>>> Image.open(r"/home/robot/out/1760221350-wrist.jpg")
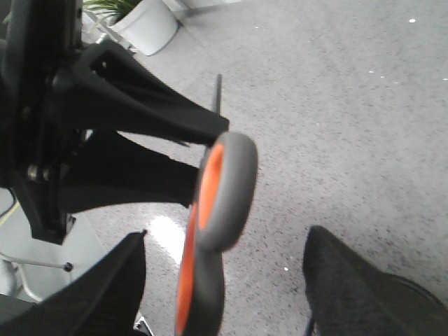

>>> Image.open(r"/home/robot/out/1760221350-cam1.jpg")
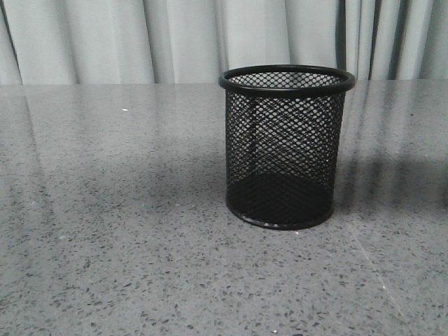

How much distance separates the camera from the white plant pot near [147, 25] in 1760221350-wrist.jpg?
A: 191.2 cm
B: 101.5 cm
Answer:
B
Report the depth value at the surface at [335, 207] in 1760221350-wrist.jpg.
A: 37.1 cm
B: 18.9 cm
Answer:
A
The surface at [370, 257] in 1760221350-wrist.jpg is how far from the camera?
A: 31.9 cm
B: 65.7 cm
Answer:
A
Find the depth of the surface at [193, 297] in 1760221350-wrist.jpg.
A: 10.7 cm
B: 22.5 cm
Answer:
A
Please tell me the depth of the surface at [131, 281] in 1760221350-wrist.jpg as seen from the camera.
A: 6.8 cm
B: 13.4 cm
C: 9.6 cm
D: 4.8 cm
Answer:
C
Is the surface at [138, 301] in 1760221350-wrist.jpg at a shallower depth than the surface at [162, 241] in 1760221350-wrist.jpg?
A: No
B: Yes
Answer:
B
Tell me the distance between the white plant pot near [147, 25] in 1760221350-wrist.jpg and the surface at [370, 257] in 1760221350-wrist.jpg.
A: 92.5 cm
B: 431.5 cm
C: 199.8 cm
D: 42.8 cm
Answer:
A
